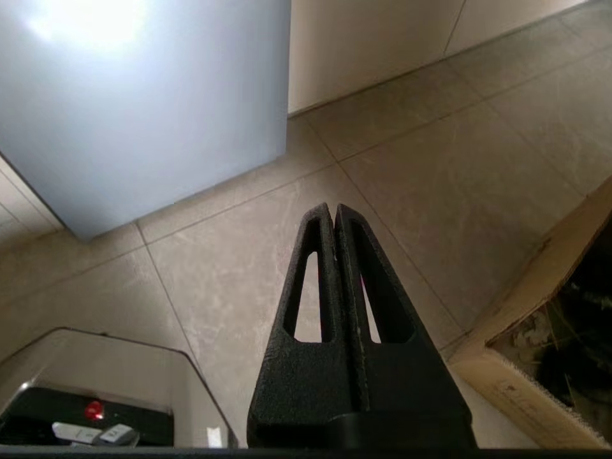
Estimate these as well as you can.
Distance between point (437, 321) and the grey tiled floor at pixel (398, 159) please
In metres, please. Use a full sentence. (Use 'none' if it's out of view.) Measured in 3D, the distance from point (437, 321) to the grey tiled floor at pixel (398, 159) is 0.516m.
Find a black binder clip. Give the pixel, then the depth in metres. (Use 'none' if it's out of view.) none
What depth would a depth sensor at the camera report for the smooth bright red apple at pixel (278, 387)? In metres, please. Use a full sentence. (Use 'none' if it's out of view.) none
